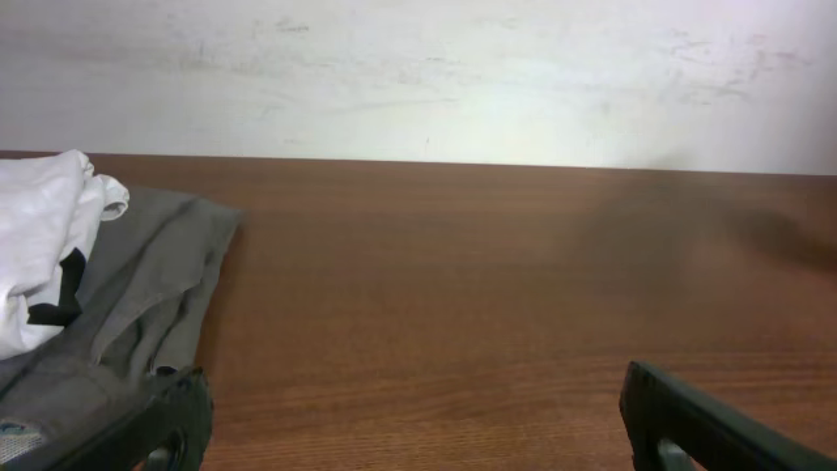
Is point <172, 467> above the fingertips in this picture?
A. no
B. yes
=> A
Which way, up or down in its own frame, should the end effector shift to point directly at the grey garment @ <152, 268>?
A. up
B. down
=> B
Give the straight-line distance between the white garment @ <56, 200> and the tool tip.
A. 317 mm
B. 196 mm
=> A
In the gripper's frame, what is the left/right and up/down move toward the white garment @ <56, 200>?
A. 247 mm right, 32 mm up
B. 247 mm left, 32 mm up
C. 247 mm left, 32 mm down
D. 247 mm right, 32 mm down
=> C
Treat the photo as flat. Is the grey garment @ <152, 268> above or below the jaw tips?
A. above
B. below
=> A
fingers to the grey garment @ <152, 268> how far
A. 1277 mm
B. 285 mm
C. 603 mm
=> B
